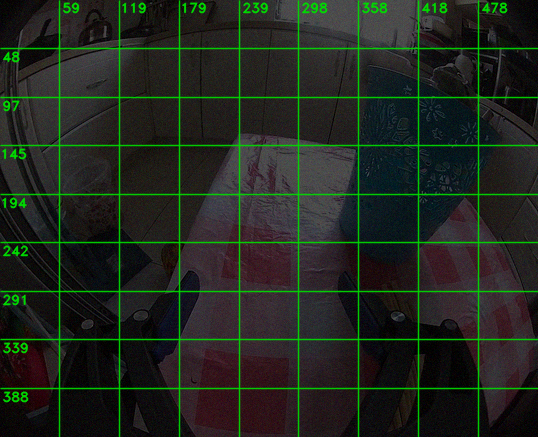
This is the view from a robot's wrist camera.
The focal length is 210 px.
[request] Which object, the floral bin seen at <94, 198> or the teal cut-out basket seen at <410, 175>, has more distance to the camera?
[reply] the floral bin
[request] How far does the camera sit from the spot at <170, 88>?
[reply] 95.8 centimetres
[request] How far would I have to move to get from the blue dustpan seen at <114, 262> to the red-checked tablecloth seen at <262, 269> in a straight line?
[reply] 69.8 centimetres
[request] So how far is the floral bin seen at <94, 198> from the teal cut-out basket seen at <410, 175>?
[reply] 82.8 centimetres
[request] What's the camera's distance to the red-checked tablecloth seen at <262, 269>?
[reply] 16.5 centimetres
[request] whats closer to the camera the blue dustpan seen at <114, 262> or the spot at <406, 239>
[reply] the spot at <406, 239>
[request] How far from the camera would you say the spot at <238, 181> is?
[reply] 24.1 centimetres
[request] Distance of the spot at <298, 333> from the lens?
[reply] 12.8 centimetres
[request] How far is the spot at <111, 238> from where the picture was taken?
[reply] 65.6 centimetres
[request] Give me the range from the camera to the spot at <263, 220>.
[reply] 20.4 centimetres
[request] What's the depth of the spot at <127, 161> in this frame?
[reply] 101.4 centimetres
